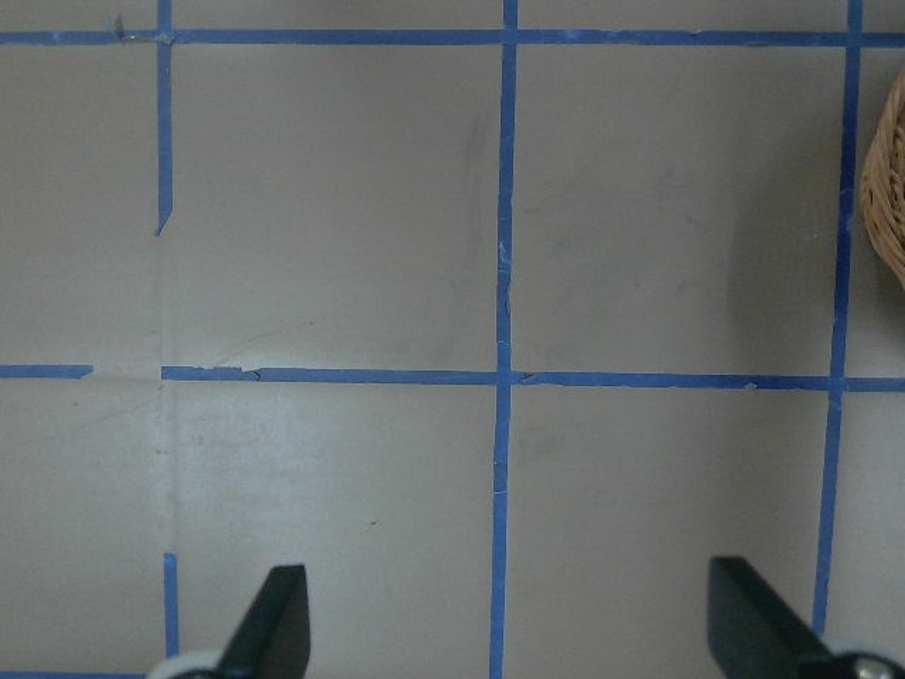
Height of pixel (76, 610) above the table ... 0.0 inches.
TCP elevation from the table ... 12.4 inches.
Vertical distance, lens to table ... 18.4 inches.
